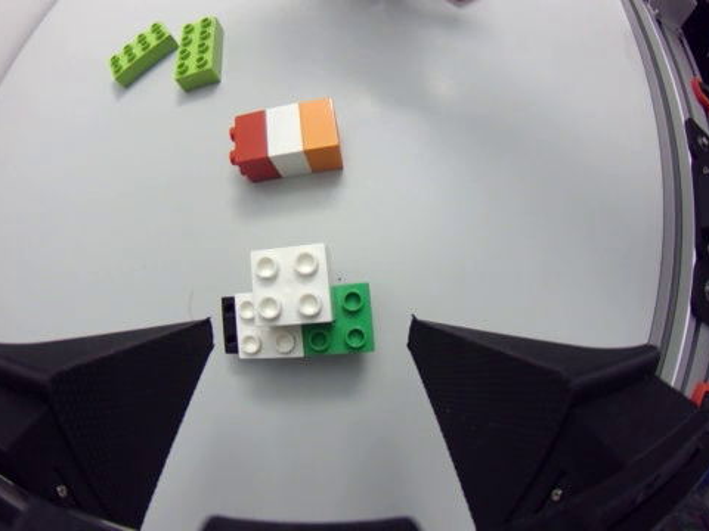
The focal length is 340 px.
range the spot at pixel (557, 132) to the bricks at (287, 140): 18.6 cm
range to the bricks at (287, 140): 16.6 cm
far object the spot at pixel (145, 488) vs the spot at pixel (494, 301): the spot at pixel (494, 301)
the spot at pixel (136, 186) distance from viewpoint: 20.1 cm
depth reading for the spot at pixel (560, 207): 18.7 cm
the spot at pixel (251, 487) depth value: 17.3 cm
Euclidean the spot at pixel (136, 186)–the spot at pixel (522, 139): 27.3 cm
